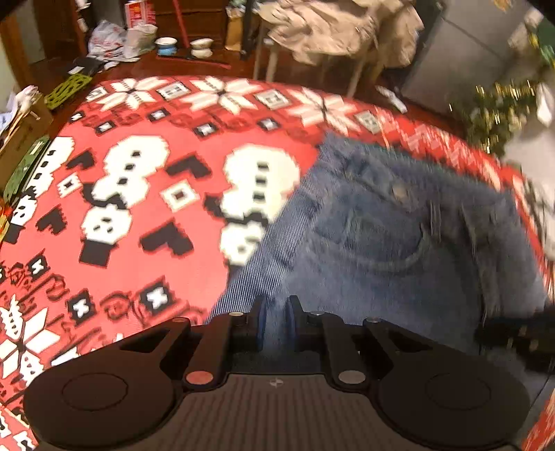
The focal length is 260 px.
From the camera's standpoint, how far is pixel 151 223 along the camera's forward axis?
0.632ft

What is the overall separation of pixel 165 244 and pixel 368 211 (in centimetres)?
17.0

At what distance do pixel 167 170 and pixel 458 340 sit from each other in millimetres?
304

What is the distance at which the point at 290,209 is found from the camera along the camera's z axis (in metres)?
0.207

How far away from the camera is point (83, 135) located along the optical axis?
221 mm

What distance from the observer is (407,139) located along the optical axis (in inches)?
11.62

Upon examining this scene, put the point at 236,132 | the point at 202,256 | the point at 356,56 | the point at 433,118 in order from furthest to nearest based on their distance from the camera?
1. the point at 433,118
2. the point at 356,56
3. the point at 236,132
4. the point at 202,256

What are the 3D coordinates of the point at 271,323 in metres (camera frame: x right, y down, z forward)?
(-0.004, 0.052, 0.163)

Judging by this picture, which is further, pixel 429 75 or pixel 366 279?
pixel 429 75

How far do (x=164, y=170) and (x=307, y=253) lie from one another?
0.148 meters

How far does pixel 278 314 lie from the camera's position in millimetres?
168

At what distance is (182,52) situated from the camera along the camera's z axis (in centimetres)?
116.9

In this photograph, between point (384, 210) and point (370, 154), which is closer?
point (384, 210)

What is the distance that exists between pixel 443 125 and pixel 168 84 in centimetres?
158.9

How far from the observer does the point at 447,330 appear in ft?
0.584

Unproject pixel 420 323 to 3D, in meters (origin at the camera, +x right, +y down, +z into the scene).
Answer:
(0.116, 0.065, 0.178)

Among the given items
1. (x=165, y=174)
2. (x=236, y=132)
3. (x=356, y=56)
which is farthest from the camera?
(x=356, y=56)

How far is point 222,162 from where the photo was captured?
22.8 cm

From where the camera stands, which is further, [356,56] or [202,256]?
[356,56]

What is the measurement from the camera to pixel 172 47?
1.142 m

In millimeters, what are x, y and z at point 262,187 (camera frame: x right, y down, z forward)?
(-13, -48, 222)

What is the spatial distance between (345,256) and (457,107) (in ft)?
5.127

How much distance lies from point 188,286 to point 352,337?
0.128 m
